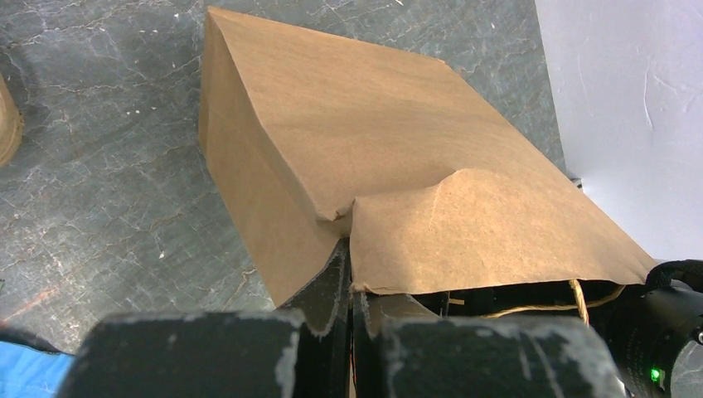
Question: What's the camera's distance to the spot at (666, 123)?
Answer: 615 millimetres from the camera.

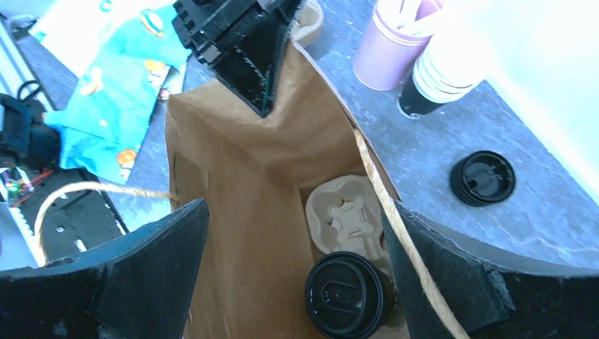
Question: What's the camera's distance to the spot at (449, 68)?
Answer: 416 millimetres from the camera.

